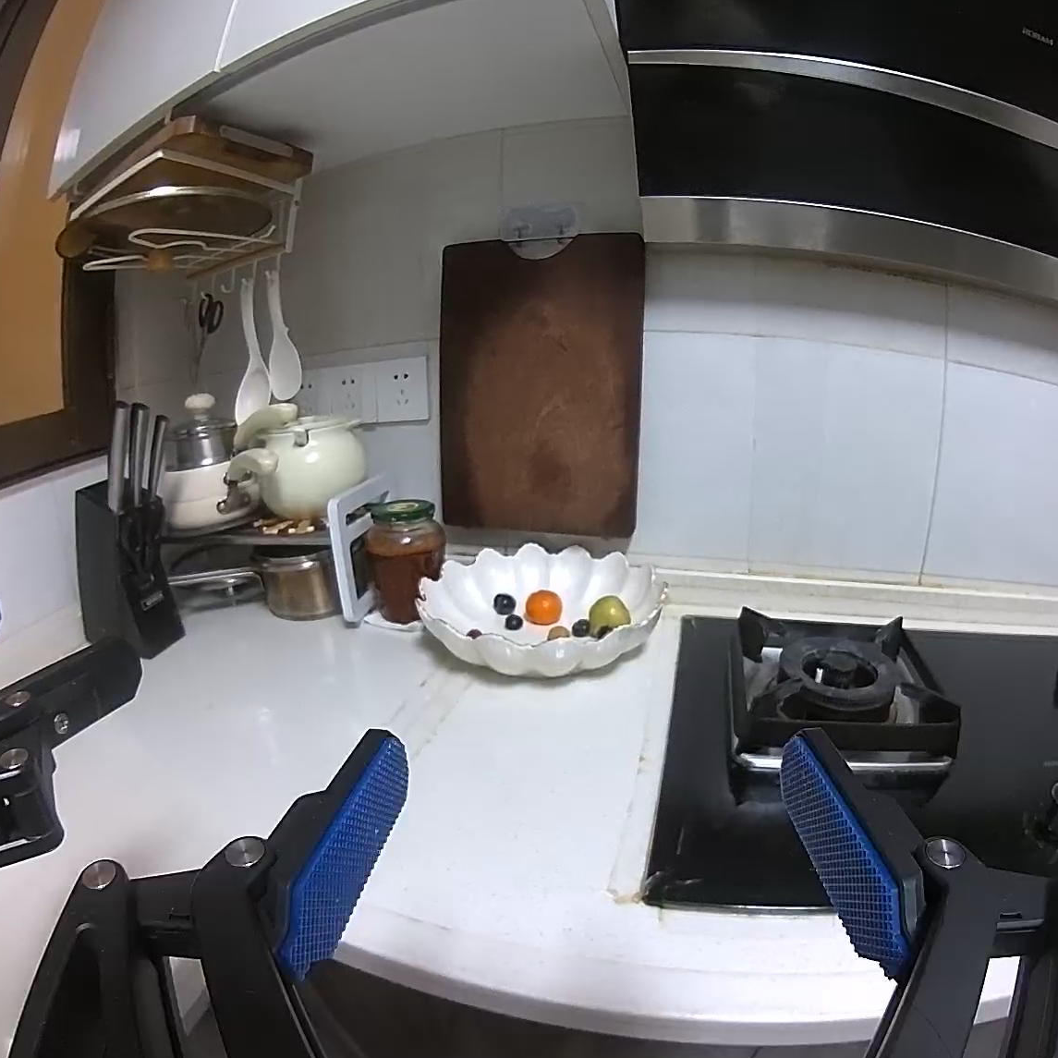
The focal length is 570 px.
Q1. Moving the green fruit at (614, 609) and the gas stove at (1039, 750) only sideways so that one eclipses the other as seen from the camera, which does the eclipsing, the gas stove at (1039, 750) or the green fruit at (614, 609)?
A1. the gas stove

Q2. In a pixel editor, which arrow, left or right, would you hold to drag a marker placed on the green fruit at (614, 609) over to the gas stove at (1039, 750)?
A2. right

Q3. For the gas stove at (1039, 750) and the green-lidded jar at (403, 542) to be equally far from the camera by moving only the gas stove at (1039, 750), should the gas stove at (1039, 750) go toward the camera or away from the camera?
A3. away from the camera

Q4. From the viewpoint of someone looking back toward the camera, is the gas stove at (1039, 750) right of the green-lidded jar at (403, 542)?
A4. no

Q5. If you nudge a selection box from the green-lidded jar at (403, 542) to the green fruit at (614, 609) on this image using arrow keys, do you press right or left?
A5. right

